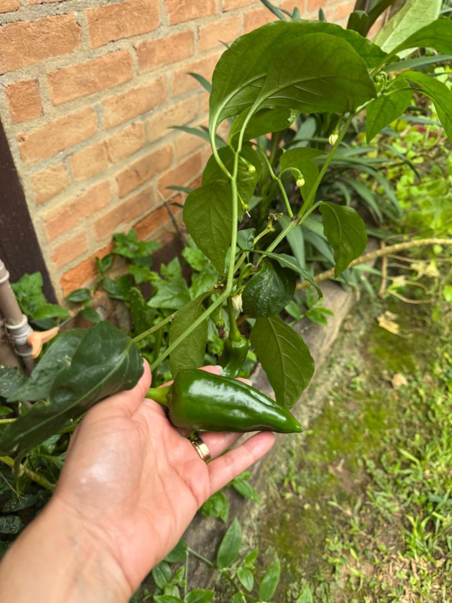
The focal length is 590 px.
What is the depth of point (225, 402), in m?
0.49
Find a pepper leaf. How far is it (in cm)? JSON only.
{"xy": [282, 358], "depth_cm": 53.2}
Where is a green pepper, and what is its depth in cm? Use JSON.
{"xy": [220, 404], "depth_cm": 48.3}
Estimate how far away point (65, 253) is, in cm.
68.3
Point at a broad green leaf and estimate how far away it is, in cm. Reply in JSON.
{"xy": [261, 55], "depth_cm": 42.4}
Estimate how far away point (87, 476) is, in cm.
39.9
